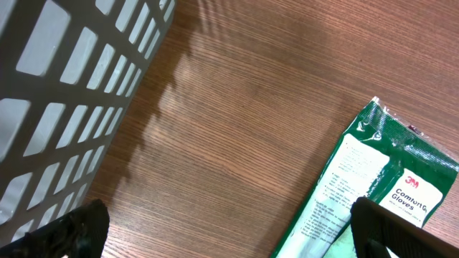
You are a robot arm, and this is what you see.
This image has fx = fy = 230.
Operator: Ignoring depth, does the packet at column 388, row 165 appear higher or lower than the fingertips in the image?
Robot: higher
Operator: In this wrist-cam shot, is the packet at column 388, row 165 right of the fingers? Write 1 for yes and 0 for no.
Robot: 1
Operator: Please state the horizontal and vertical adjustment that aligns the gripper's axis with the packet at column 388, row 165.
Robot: right 16.8cm, down 7.0cm
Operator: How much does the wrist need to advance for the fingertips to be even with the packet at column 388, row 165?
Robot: ~13.3cm
